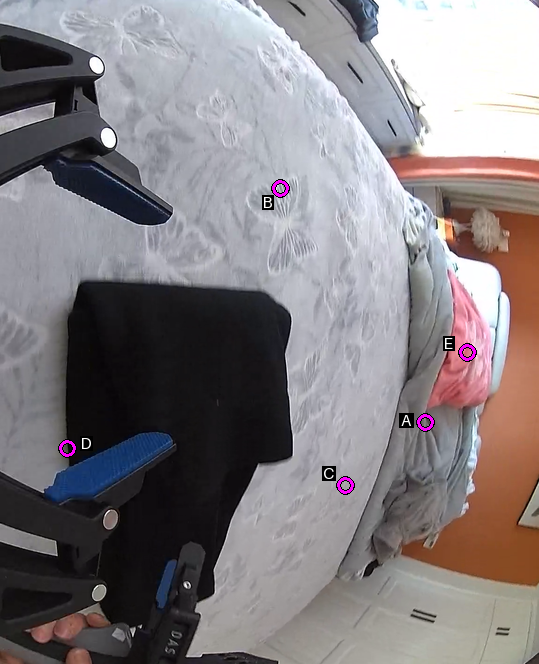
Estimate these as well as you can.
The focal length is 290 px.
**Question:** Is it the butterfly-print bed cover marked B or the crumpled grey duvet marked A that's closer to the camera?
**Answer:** The butterfly-print bed cover.

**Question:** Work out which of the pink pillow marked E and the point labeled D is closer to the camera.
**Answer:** The point labeled D.

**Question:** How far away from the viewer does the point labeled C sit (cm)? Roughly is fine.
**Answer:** 71 cm.

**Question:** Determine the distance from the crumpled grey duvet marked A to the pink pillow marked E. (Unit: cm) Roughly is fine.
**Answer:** 37 cm.

